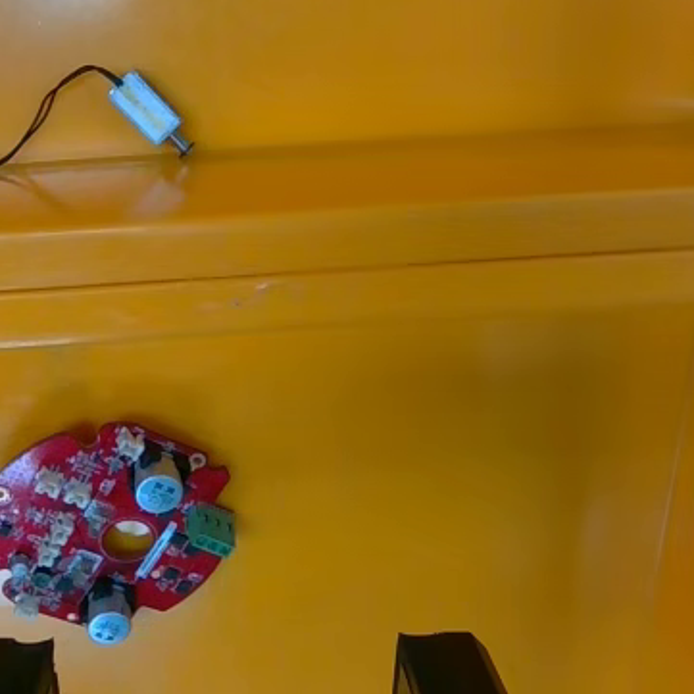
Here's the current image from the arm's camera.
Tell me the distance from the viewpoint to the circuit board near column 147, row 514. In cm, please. The camera is 27.3 centimetres from the circuit board near column 147, row 514.
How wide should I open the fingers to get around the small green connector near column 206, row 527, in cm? Looks like 1.7 centimetres.
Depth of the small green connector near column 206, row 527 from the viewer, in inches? Its depth is about 10.6 inches.
